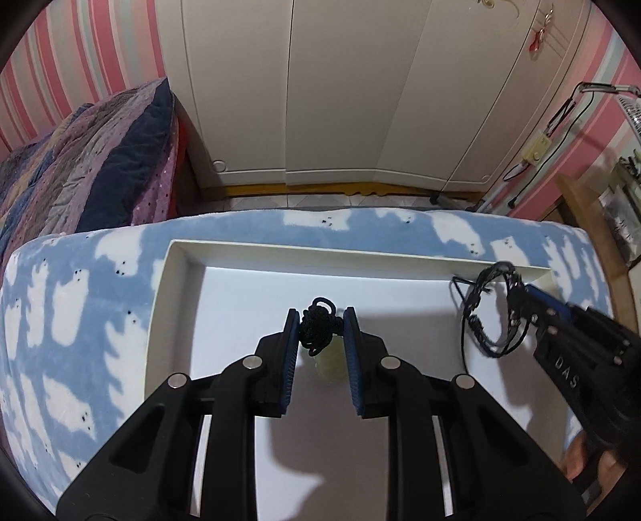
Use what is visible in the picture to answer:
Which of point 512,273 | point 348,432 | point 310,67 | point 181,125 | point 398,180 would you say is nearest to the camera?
point 348,432

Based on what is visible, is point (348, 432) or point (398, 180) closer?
point (348, 432)

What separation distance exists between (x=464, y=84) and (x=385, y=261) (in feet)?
2.68

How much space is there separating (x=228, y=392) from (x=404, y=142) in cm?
94.4

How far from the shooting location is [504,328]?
0.17m

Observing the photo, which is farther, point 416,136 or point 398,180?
point 398,180

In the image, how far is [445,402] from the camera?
0.199 ft

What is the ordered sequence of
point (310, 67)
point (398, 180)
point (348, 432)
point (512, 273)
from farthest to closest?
point (398, 180)
point (310, 67)
point (512, 273)
point (348, 432)

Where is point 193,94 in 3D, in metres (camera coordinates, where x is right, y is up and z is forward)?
(-0.425, 0.545, 0.616)

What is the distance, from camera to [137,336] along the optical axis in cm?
13.0

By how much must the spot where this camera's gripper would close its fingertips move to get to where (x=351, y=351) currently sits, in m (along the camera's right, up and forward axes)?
(0.012, -0.002, -0.039)

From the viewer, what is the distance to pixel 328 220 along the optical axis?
0.19 metres

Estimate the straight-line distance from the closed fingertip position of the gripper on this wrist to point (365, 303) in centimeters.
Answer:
4.6

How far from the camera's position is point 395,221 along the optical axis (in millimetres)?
202

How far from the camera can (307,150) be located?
2.855 ft

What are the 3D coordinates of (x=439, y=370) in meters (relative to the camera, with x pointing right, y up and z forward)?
(0.085, -0.080, 0.148)

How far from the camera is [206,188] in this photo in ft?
3.36

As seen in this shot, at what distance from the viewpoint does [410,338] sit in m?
0.16

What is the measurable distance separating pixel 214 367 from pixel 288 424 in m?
0.06

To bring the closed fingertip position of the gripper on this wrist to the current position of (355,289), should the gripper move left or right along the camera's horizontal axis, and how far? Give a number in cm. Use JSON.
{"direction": "right", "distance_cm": 2.5}

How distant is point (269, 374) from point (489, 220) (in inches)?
10.47

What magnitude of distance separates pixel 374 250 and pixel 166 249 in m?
0.16

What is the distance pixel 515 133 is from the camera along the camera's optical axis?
27.47 inches

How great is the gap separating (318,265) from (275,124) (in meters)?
0.80

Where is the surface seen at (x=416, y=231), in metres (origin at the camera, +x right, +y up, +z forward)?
(0.082, 0.022, 0.200)

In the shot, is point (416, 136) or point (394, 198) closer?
point (416, 136)

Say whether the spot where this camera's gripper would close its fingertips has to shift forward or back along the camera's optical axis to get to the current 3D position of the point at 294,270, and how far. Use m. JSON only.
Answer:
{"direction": "forward", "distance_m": 0.034}
